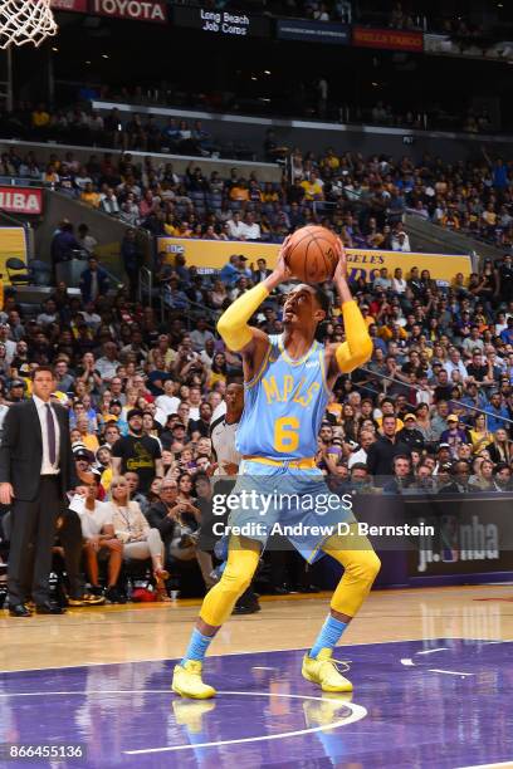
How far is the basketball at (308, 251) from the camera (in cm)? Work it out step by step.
Endpoints: (312, 225), (312, 284)
Actual span ≈ 31.4 cm
Span in the image = 284 - 225 = 59 px
Focal length ≈ 1330 px
Depth = focal length * actual span / span in the image = 1330 * 31.4 / 59 = 707.8 cm
